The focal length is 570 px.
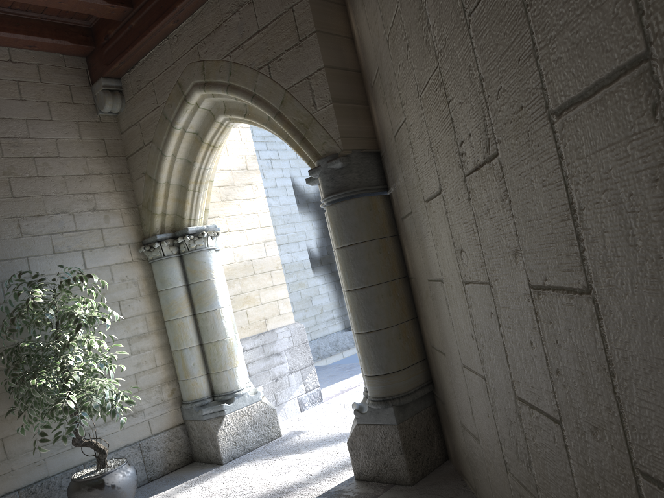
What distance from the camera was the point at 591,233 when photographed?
1.04 m

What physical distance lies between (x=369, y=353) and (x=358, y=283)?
1.23 feet

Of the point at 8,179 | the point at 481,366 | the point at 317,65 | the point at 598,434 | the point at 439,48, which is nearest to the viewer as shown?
the point at 598,434

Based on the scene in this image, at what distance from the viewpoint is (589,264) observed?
3.51 feet

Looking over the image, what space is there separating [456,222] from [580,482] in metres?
0.89

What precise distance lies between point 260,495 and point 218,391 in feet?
3.72

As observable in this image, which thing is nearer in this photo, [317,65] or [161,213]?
[317,65]

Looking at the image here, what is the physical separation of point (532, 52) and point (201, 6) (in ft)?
9.69

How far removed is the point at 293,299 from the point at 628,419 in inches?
276

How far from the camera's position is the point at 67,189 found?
405 cm

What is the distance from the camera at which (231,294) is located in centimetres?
490

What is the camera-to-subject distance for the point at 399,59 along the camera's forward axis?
219 centimetres

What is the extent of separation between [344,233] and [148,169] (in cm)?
196

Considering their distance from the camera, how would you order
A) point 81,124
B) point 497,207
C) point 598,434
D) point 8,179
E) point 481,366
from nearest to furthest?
1. point 598,434
2. point 497,207
3. point 481,366
4. point 8,179
5. point 81,124

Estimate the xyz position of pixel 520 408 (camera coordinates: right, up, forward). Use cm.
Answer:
(56, -39, 169)

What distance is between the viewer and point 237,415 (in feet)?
14.0

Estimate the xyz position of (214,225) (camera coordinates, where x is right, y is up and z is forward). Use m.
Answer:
(-0.90, 0.38, 4.40)

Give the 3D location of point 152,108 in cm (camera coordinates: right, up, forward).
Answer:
(-127, 118, 406)

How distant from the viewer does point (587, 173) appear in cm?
100

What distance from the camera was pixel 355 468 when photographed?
10.6 feet

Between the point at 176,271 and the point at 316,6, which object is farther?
the point at 176,271

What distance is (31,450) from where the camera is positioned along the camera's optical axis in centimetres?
362
